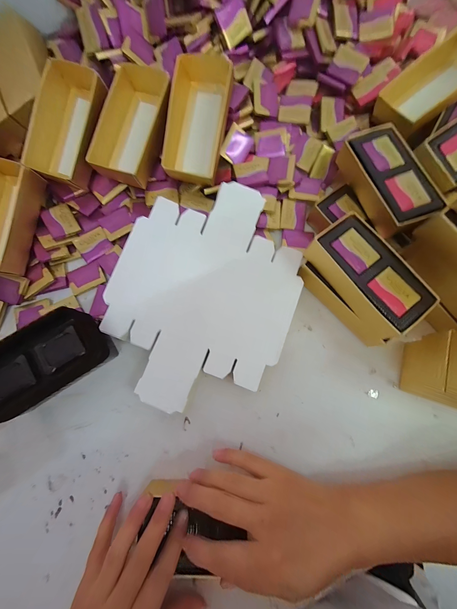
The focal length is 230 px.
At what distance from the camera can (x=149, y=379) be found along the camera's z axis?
0.749 ft

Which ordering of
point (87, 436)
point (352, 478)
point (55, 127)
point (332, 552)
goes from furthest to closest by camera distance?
point (55, 127), point (87, 436), point (352, 478), point (332, 552)

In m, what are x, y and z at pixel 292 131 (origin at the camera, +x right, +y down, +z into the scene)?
(0.082, -0.220, 0.289)

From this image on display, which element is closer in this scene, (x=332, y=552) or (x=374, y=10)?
(x=332, y=552)

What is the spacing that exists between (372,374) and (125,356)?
10.84 inches

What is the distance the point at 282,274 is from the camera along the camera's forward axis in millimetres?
251

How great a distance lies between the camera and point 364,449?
230 millimetres

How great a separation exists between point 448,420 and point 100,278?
16.26 inches

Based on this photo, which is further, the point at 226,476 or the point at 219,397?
the point at 219,397

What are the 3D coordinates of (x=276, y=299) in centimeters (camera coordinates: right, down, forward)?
(5.2, -0.6, 24.7)

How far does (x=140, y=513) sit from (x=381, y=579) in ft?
1.346

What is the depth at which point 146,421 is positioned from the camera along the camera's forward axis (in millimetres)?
237

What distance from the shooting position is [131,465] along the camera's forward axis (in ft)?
0.747

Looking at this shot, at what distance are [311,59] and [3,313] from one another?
1.591ft

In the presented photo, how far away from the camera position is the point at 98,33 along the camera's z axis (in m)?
0.262

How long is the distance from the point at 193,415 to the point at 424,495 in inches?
8.68

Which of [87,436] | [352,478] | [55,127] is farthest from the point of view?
[55,127]

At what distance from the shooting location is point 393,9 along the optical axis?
28.4 cm

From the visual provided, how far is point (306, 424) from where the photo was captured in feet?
0.781

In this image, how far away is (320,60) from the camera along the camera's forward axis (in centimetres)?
28.5

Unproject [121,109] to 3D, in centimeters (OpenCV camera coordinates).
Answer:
(-12.6, -22.8, 26.7)

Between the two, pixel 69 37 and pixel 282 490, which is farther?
pixel 69 37

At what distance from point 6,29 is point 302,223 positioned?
1.363 ft
